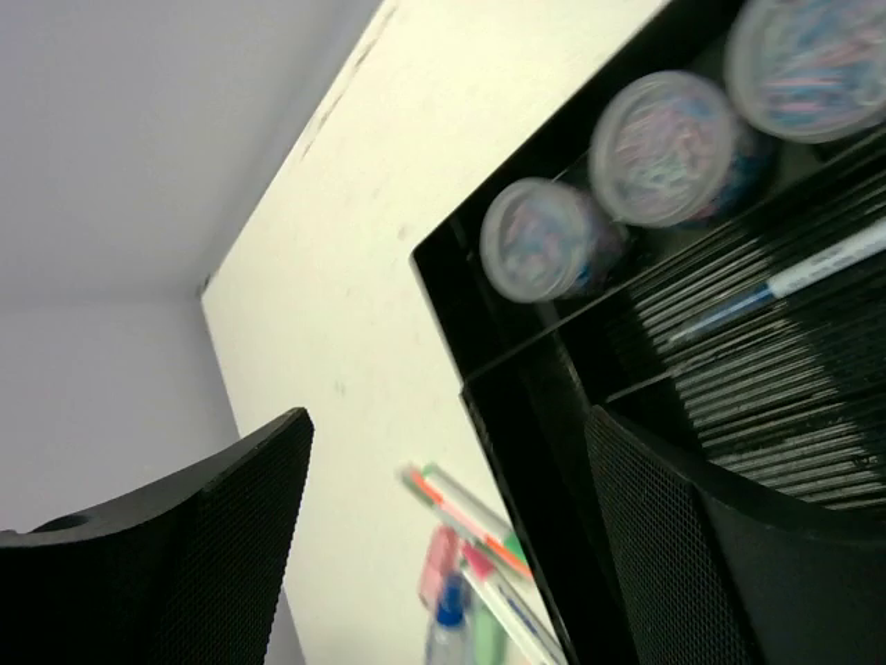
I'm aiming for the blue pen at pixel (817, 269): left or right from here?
Right
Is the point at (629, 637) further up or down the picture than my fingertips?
Down
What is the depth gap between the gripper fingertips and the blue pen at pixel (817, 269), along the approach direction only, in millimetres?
Roughly 79 millimetres
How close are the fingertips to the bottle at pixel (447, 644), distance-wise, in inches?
Roughly 14.0 inches
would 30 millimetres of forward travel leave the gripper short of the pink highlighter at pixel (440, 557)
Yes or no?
Yes
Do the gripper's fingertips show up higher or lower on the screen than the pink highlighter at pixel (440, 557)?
Higher
